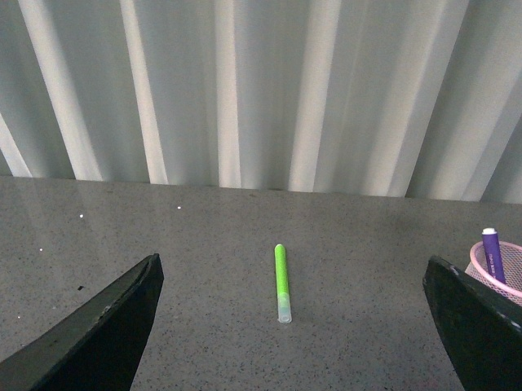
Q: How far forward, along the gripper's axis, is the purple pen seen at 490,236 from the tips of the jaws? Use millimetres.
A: Looks like 231 millimetres.
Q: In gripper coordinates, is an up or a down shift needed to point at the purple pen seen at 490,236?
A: You'd move down.
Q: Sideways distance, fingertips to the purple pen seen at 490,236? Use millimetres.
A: About 264 millimetres to the right.
